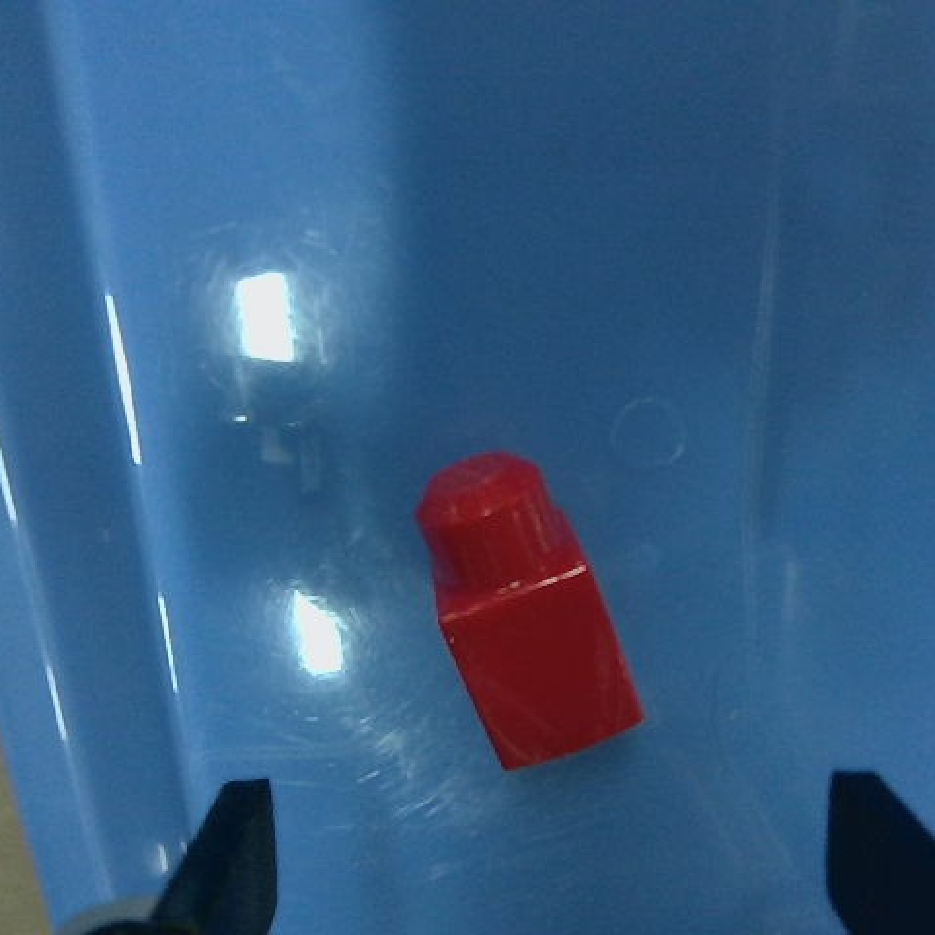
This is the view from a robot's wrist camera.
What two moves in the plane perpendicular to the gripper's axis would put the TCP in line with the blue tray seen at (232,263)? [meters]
left: 0.059m, up: 0.095m
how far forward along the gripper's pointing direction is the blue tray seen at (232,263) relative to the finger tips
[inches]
0.9in
